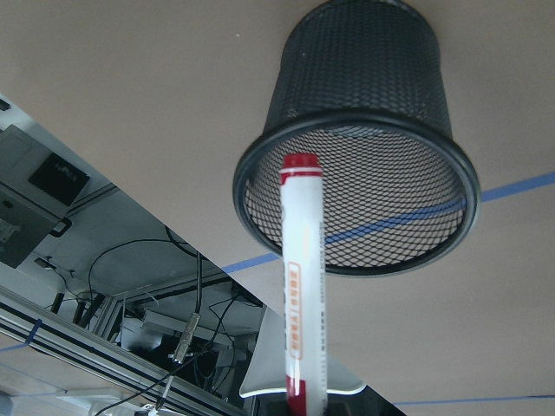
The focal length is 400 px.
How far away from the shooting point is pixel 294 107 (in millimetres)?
150

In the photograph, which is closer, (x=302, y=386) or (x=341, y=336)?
(x=302, y=386)

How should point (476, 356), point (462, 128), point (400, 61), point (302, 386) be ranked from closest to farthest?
point (302, 386), point (400, 61), point (462, 128), point (476, 356)

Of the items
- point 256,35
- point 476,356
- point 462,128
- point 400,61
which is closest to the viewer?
point 400,61

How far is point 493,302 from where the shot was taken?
0.376 metres

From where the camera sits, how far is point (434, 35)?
192mm

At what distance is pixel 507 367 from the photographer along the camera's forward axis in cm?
49.3

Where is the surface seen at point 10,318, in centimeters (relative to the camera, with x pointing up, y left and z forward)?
(-19.2, 46.9, 70.5)

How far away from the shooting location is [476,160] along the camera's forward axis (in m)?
0.251

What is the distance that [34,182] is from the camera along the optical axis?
114.7cm

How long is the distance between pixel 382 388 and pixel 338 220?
0.522m

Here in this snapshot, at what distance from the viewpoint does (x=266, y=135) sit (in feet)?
0.461

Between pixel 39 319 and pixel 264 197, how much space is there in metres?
0.735

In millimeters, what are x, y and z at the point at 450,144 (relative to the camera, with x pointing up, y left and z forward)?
(21, -56, 131)

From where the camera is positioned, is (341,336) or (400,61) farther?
(341,336)

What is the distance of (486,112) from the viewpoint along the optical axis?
0.738 ft

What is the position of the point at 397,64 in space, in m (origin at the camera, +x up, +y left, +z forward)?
(0.056, -0.047, 0.156)

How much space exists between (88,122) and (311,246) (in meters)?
0.219

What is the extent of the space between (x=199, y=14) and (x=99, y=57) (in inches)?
2.80

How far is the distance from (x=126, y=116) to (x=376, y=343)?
38.6cm

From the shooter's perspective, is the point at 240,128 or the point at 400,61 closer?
the point at 400,61

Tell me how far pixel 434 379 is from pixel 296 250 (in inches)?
21.19

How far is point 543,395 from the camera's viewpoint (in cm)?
55.1
